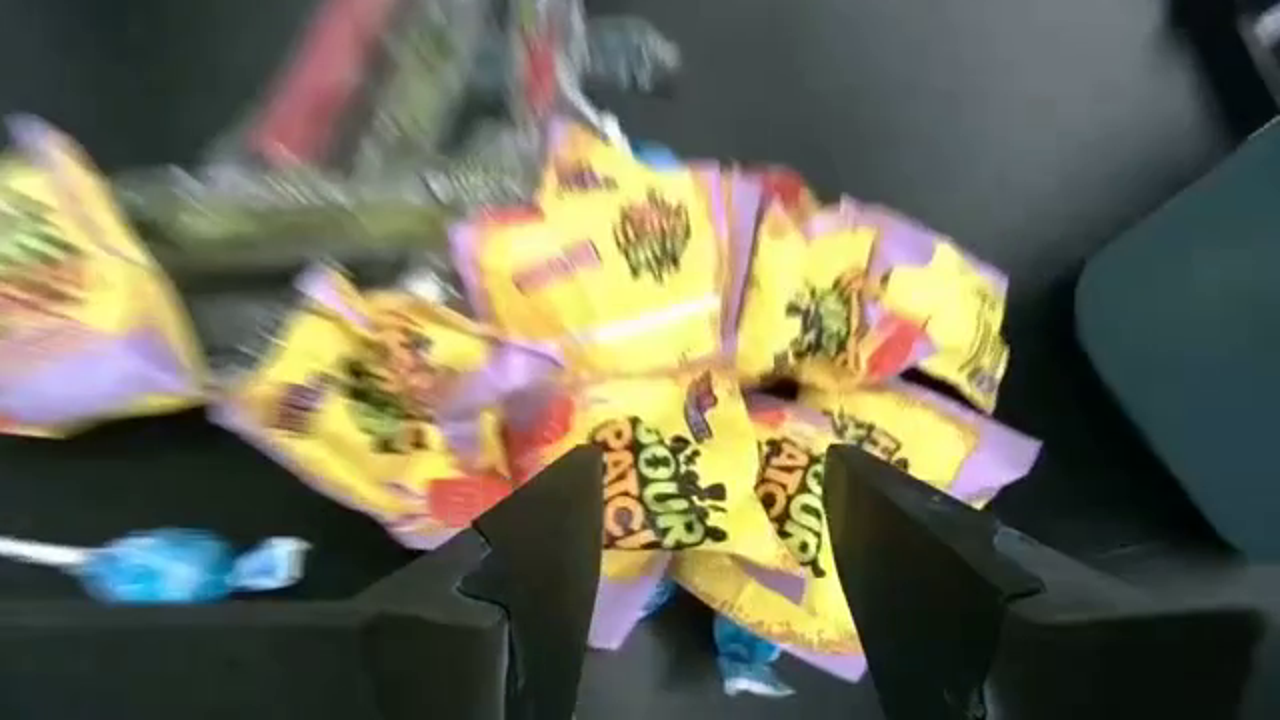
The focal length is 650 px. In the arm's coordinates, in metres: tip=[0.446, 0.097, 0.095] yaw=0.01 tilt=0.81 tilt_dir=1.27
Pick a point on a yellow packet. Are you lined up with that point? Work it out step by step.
Yellow packet: at (671, 481)
Where the gripper would land if lowered straight down: (643, 513)
Error right in the image: about 0.006 m
Error up in the image: about 0.007 m
Image right, in the arm's axes = (cos(yaw), sin(yaw)) = (cos(0.01), sin(0.01)) = (1.000, 0.010)
Image up, in the arm's axes = (-sin(yaw), cos(yaw)) = (-0.010, 1.000)
Move = error right * image right + error up * image up = 0.006 * (1.000, 0.010) + 0.007 * (-0.010, 1.000) = (0.006, 0.007) m
Target = tip + move = (0.446, 0.097) + (0.006, 0.007) = (0.452, 0.104) m
Distance to move = sqrt(0.006^2 + 0.007^2) = 0.009 m
Lined up (within 0.02 m)? 0.009 < 0.02, so yes
